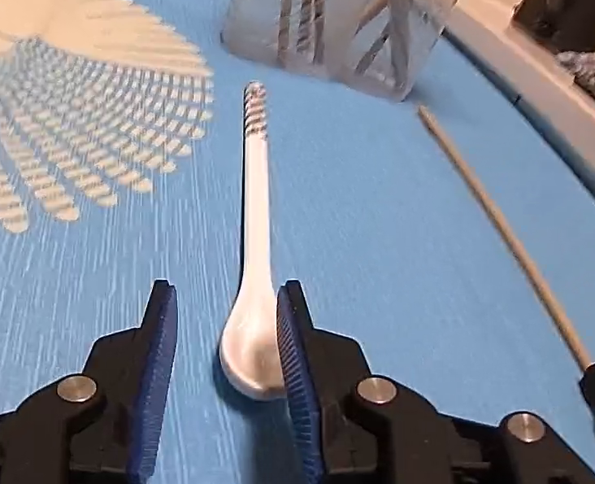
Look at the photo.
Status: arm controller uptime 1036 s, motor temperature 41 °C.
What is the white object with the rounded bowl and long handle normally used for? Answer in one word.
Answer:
Eating
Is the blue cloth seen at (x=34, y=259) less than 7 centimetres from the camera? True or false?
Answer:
False.
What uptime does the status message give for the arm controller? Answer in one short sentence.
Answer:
The arm controller's uptime is 1036 s.
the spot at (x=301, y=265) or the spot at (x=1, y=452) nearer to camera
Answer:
The spot at (x=1, y=452).
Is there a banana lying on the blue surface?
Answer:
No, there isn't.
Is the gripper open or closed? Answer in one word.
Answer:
Open
